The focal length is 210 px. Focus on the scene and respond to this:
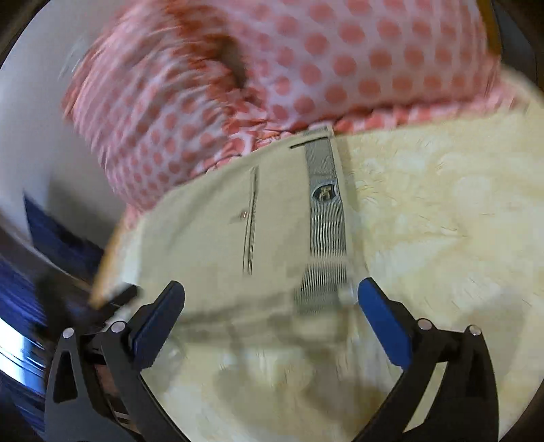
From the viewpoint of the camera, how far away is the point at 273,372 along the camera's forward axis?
5.55 inches

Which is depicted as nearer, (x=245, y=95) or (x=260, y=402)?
(x=260, y=402)

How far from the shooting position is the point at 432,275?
11.7cm

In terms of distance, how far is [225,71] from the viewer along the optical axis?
297 mm

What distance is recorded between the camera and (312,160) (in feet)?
0.685

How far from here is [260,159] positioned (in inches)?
9.96

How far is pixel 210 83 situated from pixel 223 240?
0.258 meters

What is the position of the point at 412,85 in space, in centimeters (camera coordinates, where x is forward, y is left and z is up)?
(16.9, -16.8, 16.2)

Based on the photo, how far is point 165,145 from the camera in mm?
324

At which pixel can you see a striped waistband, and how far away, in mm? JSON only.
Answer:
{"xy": [327, 218], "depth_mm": 174}

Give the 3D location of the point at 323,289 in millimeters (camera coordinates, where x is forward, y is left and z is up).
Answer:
(149, -39, -51)

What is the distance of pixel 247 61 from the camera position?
0.268 meters

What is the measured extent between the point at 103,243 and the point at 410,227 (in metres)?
1.415

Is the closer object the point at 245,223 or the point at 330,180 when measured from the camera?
the point at 330,180

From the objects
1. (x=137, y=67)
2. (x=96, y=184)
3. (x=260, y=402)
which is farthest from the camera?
(x=96, y=184)

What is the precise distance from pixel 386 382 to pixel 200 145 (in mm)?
381

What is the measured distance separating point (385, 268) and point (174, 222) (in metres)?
0.284

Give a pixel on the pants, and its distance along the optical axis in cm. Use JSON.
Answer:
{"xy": [211, 238], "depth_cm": 24.6}

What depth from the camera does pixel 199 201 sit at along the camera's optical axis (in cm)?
28.1
